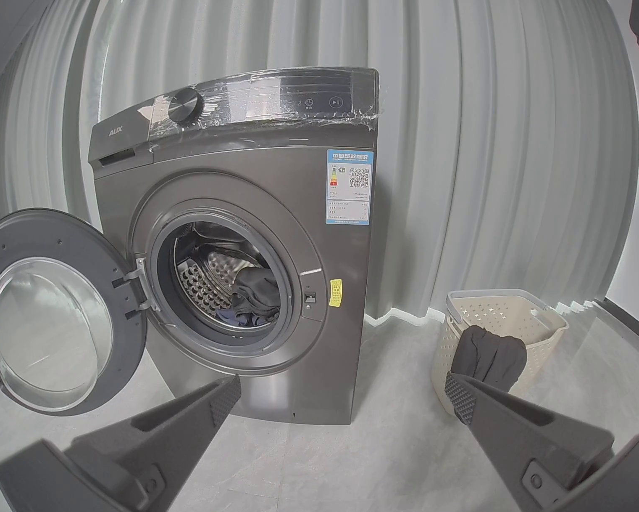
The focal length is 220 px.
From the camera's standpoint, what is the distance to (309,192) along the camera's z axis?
323 millimetres

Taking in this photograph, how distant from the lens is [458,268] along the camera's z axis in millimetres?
928

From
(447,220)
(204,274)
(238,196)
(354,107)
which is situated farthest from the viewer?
(447,220)

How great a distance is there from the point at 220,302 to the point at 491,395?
0.766m

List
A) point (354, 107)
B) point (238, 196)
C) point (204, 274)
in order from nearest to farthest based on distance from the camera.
point (354, 107), point (238, 196), point (204, 274)

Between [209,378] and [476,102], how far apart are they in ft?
4.516

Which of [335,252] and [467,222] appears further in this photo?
[467,222]

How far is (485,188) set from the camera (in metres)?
0.778

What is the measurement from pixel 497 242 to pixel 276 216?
1.074m

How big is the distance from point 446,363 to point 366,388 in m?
0.292

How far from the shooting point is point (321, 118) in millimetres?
275

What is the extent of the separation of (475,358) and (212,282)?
32.26 inches

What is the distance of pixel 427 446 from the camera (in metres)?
0.449

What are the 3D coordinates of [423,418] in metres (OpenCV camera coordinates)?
(0.324, 0.518, 0.539)

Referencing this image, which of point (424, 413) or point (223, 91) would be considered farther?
point (424, 413)

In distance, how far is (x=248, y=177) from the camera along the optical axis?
323 mm

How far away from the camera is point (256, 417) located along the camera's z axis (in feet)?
1.816

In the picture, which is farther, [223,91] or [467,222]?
[467,222]

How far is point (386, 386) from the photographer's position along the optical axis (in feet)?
2.236

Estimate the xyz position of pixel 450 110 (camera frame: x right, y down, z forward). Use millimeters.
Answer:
(506, -593, 689)

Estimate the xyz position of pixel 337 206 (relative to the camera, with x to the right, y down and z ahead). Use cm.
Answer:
(2.6, -7.4, 32.6)

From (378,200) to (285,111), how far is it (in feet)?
2.150

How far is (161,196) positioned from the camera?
1.172ft
